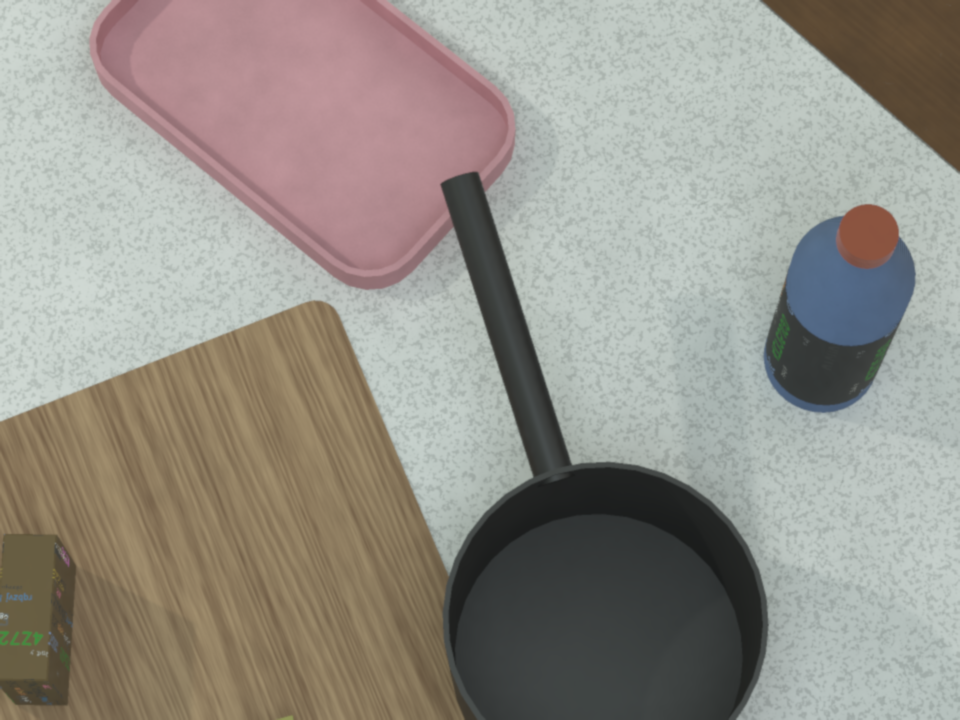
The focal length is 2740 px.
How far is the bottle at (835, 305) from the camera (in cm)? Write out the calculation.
Actual size ~ 6.4 cm
Edge pixels: (783, 284), (896, 329)
Apparent size = sqrt((896 - 783)**2 + (329 - 284)**2) = 122 px
Depth = focal length * actual size / apparent size = 2740 * 6.4 / 122 = 143.7 cm
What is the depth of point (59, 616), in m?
1.476
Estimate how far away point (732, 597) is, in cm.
151.3
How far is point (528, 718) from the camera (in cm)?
150.3
